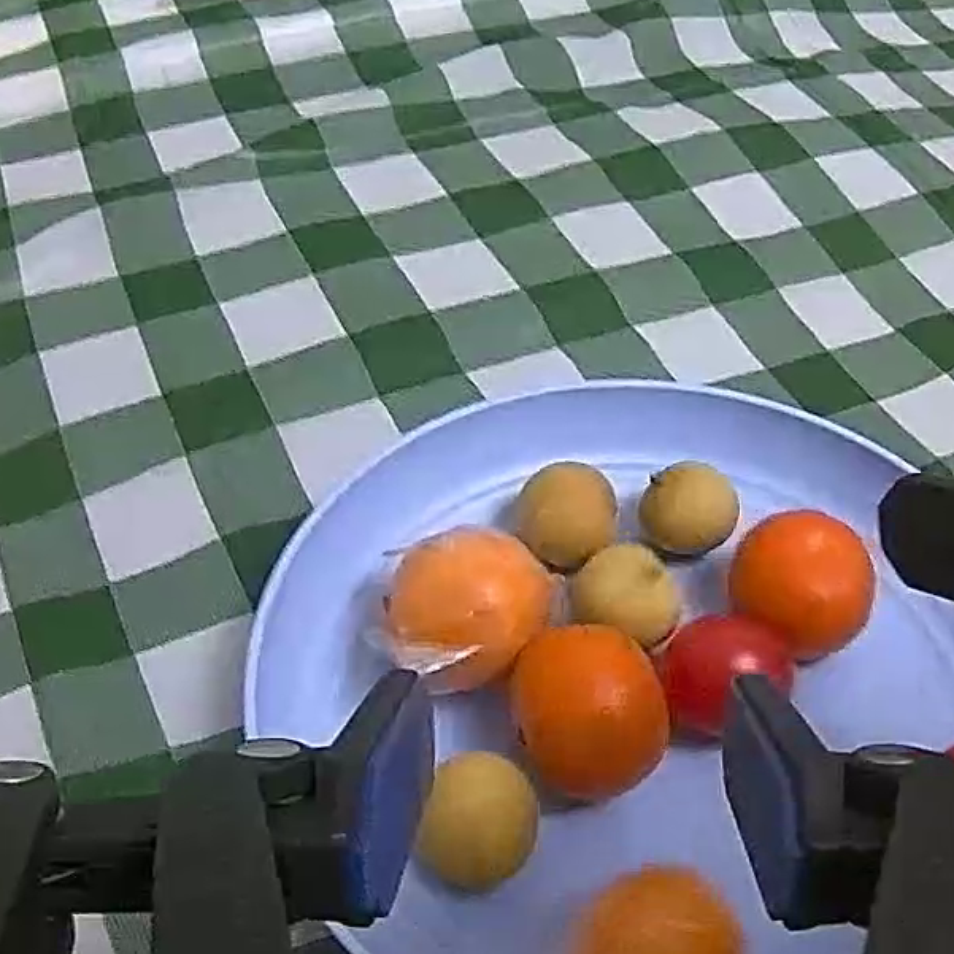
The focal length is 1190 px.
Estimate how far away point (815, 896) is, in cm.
9.8
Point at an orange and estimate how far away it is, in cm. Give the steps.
Pixel: (584, 689)
Endpoints: (558, 627), (621, 790)
Span in the image = sqrt((621 - 558)**2 + (790 - 627)**2) = 175 px
Actual span ~ 3.8 cm
Depth = focal length * actual span / span in the image = 1190 * 3.8 / 175 = 25.8 cm
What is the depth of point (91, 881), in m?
0.087
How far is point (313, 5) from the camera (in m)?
0.500
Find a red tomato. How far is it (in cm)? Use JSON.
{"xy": [691, 669], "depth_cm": 26.5}
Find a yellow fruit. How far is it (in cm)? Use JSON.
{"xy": [478, 811], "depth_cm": 23.4}
